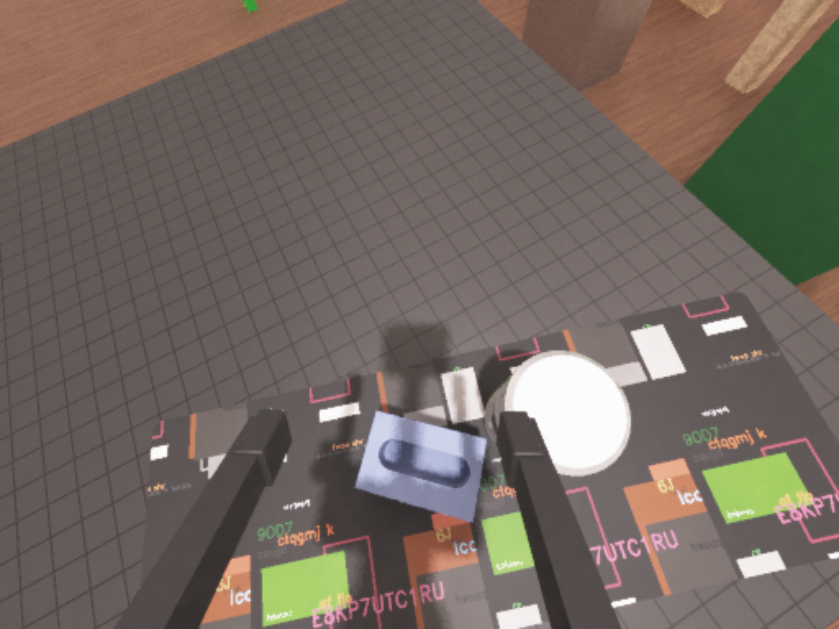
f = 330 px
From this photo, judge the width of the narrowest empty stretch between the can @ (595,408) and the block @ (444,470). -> About 7 mm
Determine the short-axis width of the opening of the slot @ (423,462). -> About 21 mm
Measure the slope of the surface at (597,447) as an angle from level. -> About 0°
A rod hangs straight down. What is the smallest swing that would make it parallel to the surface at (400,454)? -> About 90°
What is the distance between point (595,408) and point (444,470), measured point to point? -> About 133 mm
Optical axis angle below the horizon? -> About 69°
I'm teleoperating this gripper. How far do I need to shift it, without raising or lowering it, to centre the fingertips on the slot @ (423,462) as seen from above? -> About 20 mm
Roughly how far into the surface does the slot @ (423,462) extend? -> About 24 mm
